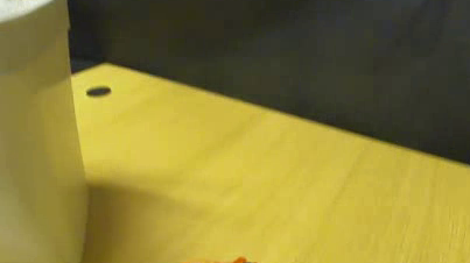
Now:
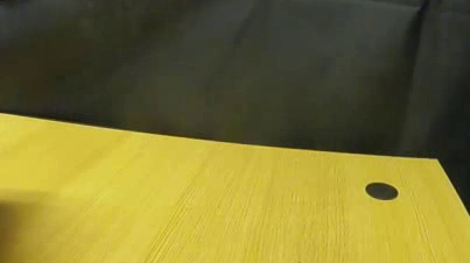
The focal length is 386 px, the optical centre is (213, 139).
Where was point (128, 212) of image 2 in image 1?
[266, 221]
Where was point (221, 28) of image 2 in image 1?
[394, 7]
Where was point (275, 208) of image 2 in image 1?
[434, 243]
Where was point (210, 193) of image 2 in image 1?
[363, 210]
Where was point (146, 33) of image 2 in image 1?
[306, 0]
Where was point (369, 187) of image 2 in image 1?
out of view
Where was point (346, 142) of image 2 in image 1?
out of view
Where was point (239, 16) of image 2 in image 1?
out of view
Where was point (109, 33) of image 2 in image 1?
out of view
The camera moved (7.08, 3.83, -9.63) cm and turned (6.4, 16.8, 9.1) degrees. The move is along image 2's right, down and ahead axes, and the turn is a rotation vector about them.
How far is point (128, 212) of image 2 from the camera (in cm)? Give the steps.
Match in image 1: (266, 221)
Lens distortion: too large to triangulate
Depth: about 50.7 cm
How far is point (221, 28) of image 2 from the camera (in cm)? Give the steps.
Match in image 1: (394, 7)
Lens distortion: too large to triangulate
Depth: about 73.6 cm
